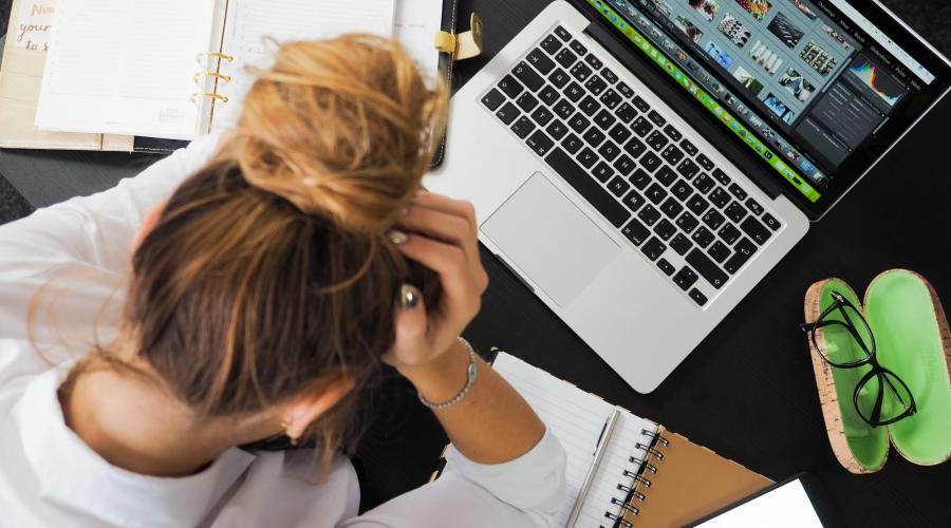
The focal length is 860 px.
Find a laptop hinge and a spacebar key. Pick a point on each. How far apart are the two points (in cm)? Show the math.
Laptop hinge: at (686, 110), depth ≈ 79.7 cm
Spacebar key: at (588, 187), depth ≈ 78.7 cm
Gap in the image plane ≈ 11.7 cm
Depth gap = 79.7 - 78.7 = 1.0 cm
Distance = √(gap in the image plane² + depth gap²) = √(11.7² + 1.0²) = 11.7 cm
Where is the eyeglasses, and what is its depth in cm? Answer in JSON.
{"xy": [860, 357], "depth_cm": 76.5}
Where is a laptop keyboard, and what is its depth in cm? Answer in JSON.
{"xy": [631, 165], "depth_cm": 78.8}
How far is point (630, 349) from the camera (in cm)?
76.3
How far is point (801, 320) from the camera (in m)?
0.786
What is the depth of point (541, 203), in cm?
78.8
